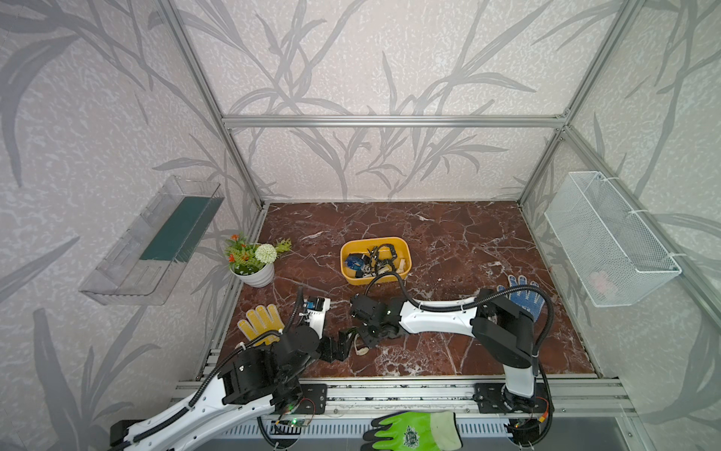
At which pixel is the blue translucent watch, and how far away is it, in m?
(356, 261), 0.974 m
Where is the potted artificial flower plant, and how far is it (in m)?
(254, 265), 0.901 m
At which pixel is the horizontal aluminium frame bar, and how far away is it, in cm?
(229, 121), 94.7 cm
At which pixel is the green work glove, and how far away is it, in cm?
(390, 431), 69.2 cm
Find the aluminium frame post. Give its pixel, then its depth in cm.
(180, 31), 74.7 cm
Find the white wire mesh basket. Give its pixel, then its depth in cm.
(607, 259), 79.9 cm
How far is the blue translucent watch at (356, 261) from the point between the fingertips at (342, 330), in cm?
28.8
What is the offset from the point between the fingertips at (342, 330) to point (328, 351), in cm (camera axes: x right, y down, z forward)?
-1.8, 0.6, -10.4
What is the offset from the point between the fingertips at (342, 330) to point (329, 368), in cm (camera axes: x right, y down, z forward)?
-4.6, 13.9, 7.6
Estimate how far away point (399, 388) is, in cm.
78.3
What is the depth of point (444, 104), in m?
0.939
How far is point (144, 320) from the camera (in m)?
0.673
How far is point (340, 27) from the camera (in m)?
0.770
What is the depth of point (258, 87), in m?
0.891
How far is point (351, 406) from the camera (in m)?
0.744
